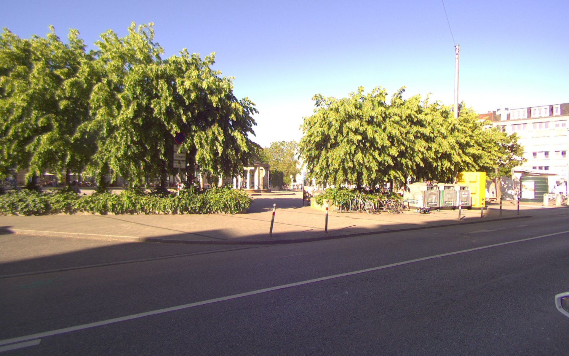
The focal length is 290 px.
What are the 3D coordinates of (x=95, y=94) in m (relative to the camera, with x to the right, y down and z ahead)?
(-7.38, -3.16, 11.26)

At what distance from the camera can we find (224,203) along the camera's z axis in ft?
45.9

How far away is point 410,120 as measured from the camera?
18019mm

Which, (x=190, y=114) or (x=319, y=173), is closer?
(x=190, y=114)

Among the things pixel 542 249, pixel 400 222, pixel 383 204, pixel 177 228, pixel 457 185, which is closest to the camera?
pixel 542 249

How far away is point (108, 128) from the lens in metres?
12.9

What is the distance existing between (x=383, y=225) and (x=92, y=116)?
1243 centimetres

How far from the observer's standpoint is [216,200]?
1382 cm

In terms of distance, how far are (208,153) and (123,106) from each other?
12.3 ft

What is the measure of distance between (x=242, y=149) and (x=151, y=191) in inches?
187

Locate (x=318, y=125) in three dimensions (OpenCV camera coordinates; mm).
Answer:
(1754, -2924, 16321)

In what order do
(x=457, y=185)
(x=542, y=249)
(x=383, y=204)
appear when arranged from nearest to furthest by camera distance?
(x=542, y=249) → (x=383, y=204) → (x=457, y=185)

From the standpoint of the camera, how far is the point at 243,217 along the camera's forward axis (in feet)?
39.5

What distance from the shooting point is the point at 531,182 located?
3093 centimetres

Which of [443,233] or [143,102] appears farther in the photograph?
[143,102]

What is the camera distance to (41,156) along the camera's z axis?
11.6 metres

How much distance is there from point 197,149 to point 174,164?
4.36ft

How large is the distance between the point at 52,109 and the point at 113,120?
309 cm

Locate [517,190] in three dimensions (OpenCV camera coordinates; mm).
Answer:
(25345, 1032, 32058)

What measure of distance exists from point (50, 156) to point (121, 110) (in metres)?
3.95

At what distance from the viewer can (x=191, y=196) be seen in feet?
44.4

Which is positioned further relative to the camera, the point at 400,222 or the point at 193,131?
the point at 193,131

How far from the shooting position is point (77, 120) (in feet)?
43.1
